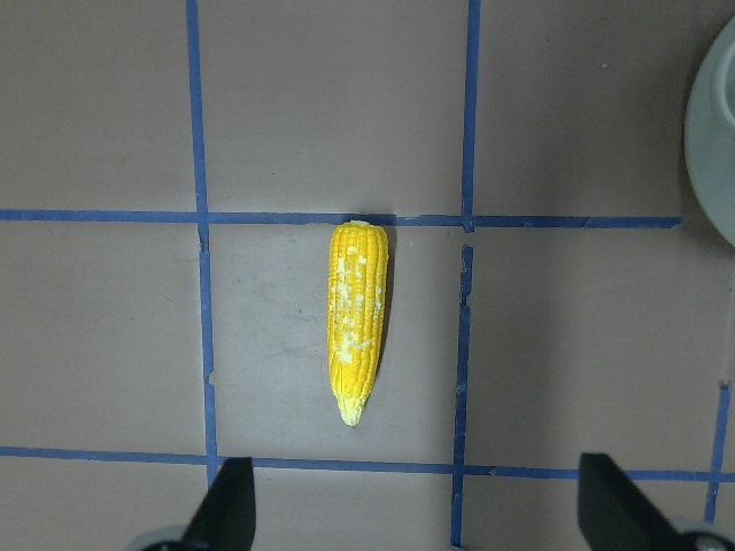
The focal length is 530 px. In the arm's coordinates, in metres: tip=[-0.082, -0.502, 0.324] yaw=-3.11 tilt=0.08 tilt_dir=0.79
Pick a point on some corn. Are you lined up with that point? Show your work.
Corn: at (358, 251)
Going straight down, the gripper lands at: (404, 282)
Error right in the image ≈ -0.038 m
Error up in the image ≈ 0.034 m
Image right, in the arm's axes = (cos(yaw), sin(yaw)) = (cos(-3.11), sin(-3.11)) = (-1.000, -0.032)
Image up, in the arm's axes = (-sin(yaw), cos(yaw)) = (0.032, -1.000)
Move = error right · image right + error up · image up = -0.038 · (-1.000, -0.032) + 0.034 · (0.032, -1.000) = (0.039, -0.033) m
Goal = tip + move = (-0.082, -0.502) + (0.039, -0.033) = (-0.043, -0.535) m
Distance to move = √(0.039² + (-0.033)²) = 0.051 m
Lined up (within 0.02 m)? 0.051 ≥ 0.02, so no
